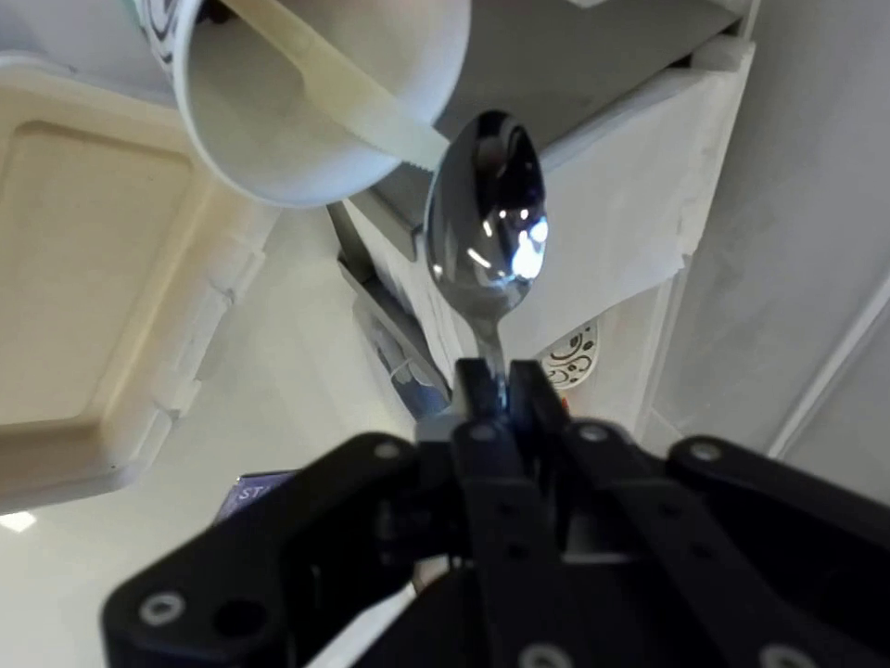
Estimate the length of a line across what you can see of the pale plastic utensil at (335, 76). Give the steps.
True size ≈ 1.7 cm
Endpoints: (313, 103), (349, 60)
Size in the image = √((349 − 313)² + (103 − 60)²) = 56 px
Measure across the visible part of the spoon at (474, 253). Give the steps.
True size ≈ 3.2 cm
Endpoints: (424, 244), (541, 265)
Size in the image = √((541 − 424)² + (265 − 244)²) = 119 px
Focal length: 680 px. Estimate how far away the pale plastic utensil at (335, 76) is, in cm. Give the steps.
Distance from the camera = focal length × true size ÷ size in the image = 680 × 1.7 ÷ 56 = 20.6 cm
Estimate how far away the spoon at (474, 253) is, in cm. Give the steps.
Distance from the camera = focal length × true size ÷ size in the image = 680 × 3.2 ÷ 119 = 18.3 cm
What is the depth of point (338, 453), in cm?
12.0
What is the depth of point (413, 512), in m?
0.121
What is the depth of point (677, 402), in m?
0.550
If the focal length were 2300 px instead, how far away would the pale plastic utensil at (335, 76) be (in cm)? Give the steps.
Distance from the camera = focal length × true size ÷ size in the image = 2300 × 1.7 ÷ 56 = 69.8 cm
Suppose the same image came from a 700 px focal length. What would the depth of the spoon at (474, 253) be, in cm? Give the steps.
Distance from the camera = focal length × true size ÷ size in the image = 700 × 3.2 ÷ 119 = 18.8 cm
